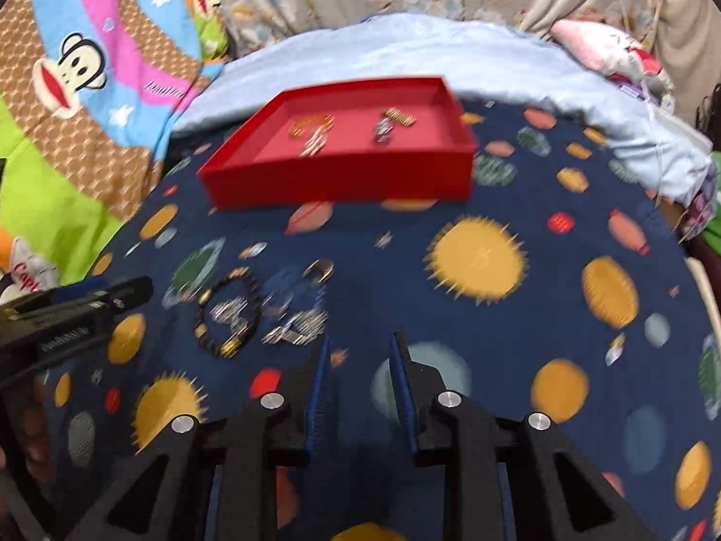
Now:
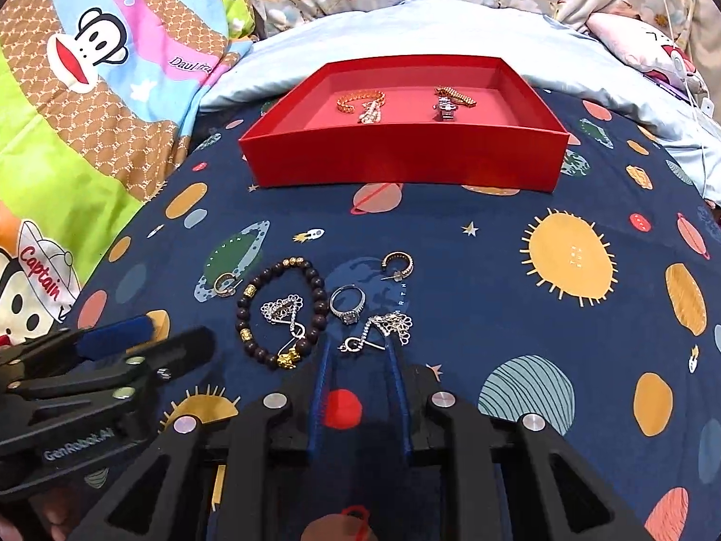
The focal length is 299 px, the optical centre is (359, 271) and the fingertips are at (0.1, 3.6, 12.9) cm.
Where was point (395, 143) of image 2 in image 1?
[329, 171]
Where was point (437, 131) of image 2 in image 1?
[364, 159]
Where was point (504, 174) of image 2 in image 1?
[420, 189]
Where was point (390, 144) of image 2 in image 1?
[325, 171]
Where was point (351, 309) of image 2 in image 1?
[279, 309]
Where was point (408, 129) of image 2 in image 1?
[340, 158]
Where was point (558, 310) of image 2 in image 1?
[457, 308]
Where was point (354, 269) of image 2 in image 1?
[285, 277]
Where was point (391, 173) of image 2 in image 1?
[326, 193]
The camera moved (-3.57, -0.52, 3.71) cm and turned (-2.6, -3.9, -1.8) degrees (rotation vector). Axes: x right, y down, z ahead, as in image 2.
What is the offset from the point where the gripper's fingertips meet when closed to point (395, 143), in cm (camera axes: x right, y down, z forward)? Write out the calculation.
Match in image 1: (329, 171)
Lens distortion: too large to triangulate
Depth by eye ≈ 18.5 cm
Right of the camera ≈ 2.4 cm
Down from the camera ≈ -8.5 cm
From the fingertips = (right, down, depth) - fingertips = (2.4, -8.5, 18.5) - (0.1, 3.6, 12.9) = (2.3, -12.1, 5.6) cm
Between the fingers? no
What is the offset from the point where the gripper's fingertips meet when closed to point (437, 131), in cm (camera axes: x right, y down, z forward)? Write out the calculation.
Match in image 1: (364, 159)
Lens distortion: too large to triangulate
Depth by eye ≈ 17.0 cm
Right of the camera ≈ 5.0 cm
Down from the camera ≈ -8.8 cm
From the fingertips = (right, down, depth) - fingertips = (5.0, -8.8, 17.0) - (0.1, 3.6, 12.9) = (4.9, -12.4, 4.1) cm
Between the fingers? no
